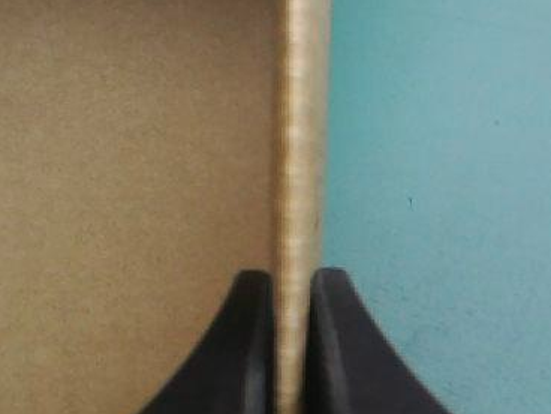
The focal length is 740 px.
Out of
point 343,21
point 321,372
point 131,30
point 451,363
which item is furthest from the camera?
point 343,21

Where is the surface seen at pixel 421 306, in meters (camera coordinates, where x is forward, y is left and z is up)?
(0.487, -0.094, -0.064)

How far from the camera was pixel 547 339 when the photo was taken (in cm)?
46.8

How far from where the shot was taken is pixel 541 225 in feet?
1.638

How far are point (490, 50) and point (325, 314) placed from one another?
1.663 feet

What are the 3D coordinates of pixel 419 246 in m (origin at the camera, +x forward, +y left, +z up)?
(0.504, -0.098, -0.026)

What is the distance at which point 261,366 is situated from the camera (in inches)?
3.61

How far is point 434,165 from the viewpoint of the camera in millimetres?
528

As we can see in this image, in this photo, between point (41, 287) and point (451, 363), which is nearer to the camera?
point (41, 287)

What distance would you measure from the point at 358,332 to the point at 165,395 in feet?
0.090

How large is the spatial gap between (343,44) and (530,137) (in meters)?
0.162

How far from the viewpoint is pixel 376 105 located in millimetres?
556

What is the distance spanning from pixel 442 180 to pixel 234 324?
441mm

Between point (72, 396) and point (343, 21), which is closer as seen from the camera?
point (72, 396)

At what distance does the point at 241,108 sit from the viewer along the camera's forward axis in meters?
0.210

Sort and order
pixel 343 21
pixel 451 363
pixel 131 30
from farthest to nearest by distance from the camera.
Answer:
pixel 343 21, pixel 451 363, pixel 131 30

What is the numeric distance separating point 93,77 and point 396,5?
1.406ft

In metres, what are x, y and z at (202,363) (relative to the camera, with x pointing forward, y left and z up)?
(0.091, 0.009, -0.019)

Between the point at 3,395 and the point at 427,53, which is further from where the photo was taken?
the point at 427,53

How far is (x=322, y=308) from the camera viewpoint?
0.105 meters

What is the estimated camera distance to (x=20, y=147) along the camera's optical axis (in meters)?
0.222

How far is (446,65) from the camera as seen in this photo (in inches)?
22.19

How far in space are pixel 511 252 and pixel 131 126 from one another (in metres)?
0.346
